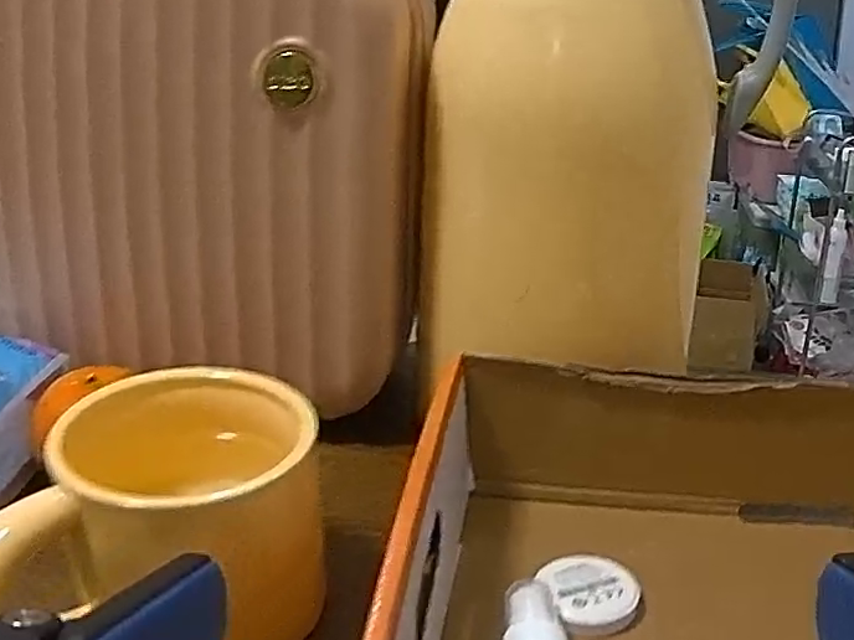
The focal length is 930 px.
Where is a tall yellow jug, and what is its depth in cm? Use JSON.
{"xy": [572, 63], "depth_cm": 38.0}
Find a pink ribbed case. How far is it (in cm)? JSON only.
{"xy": [82, 164], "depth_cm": 39.1}
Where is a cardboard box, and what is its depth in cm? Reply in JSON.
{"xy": [724, 489], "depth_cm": 41.0}
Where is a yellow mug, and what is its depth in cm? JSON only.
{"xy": [171, 460], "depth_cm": 34.0}
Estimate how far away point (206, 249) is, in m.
0.407
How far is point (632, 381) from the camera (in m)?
0.392
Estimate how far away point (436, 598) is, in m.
0.318
